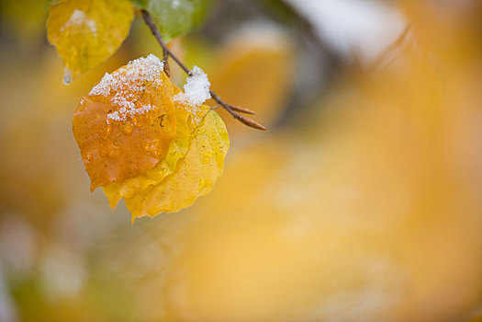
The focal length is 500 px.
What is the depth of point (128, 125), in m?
0.175
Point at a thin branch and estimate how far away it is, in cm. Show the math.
Location: (190, 74)
Opposite edges: (141, 11), (267, 130)
Span in the image = sqrt((267 - 141)^2 + (130 - 11)^2) = 173 px
Actual span: about 6.4 cm
Distance from the camera = focal length * actual span / span in the image = 500 * 6.4 / 173 = 18.5 cm
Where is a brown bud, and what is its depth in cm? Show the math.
Location: (251, 122)
Opposite edges: (236, 116), (267, 130)
Span in the image = sqrt((267 - 236)^2 + (130 - 116)^2) = 34 px
Actual span: about 1.2 cm
Distance from the camera = focal length * actual span / span in the image = 500 * 1.2 / 34 = 17.6 cm
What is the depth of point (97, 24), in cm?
20.9
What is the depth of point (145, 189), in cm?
17.8
